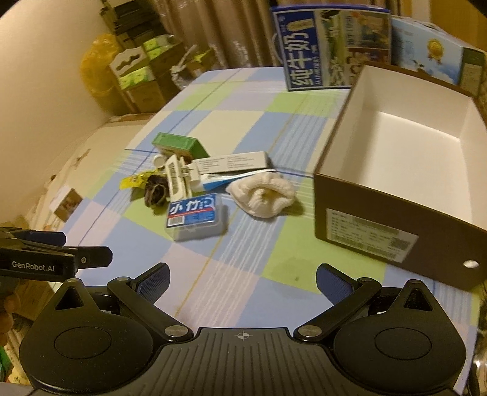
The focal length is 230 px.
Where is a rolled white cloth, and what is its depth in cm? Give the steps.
Location: (263, 194)
Endpoints: (255, 174), (269, 218)
Apparent size = √((269 − 255)² + (218 − 174)²) = 46 px
Real size ≈ 6.4 cm
Depth = focal length × real size ÷ apparent size = 230 × 6.4 ÷ 46 = 32.0 cm
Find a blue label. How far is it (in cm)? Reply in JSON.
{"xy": [196, 217], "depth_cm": 31.4}
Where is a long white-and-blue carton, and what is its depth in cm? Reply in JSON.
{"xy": [231, 166], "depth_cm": 36.4}
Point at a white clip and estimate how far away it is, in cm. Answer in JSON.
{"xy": [176, 178], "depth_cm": 36.1}
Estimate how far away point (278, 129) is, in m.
0.438
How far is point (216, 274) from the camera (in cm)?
29.0
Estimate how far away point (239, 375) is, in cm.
4.2
